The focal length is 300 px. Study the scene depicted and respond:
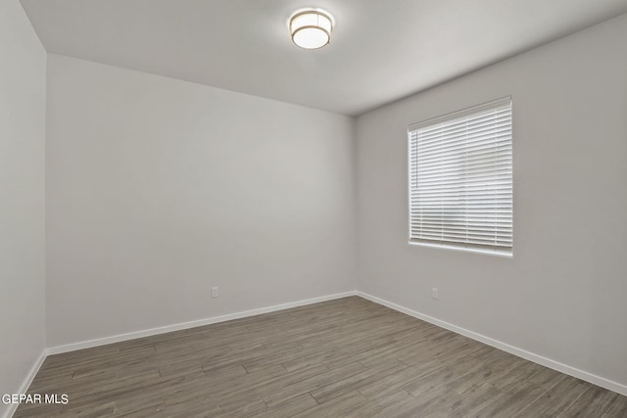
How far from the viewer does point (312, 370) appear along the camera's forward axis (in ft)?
8.00

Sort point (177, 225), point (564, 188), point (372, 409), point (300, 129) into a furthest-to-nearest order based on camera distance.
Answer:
point (300, 129)
point (177, 225)
point (564, 188)
point (372, 409)

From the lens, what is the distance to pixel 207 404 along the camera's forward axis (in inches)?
79.0

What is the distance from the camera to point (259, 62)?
2.82 m

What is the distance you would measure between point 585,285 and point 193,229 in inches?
142

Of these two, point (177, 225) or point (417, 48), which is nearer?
point (417, 48)

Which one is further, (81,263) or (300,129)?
(300,129)

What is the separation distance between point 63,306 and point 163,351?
995mm

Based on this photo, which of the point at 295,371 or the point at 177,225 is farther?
the point at 177,225

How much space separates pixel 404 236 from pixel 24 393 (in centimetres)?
378

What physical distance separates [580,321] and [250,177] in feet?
11.3

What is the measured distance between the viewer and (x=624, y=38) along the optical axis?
210 centimetres

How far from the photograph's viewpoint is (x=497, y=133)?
2855mm

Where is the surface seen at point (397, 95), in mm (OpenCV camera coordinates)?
(1041, -1413, 3689)

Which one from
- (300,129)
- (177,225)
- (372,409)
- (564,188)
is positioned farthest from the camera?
(300,129)

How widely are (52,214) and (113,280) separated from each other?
80 cm

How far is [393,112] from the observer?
3.95 metres

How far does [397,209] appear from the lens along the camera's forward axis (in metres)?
3.93

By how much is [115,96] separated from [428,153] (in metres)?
3.42

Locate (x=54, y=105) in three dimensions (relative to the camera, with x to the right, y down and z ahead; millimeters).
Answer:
(-2350, -942, 2691)

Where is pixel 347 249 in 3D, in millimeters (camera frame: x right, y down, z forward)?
(520, 617, 4562)

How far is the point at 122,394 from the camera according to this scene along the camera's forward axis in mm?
2111

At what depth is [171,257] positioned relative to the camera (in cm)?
322
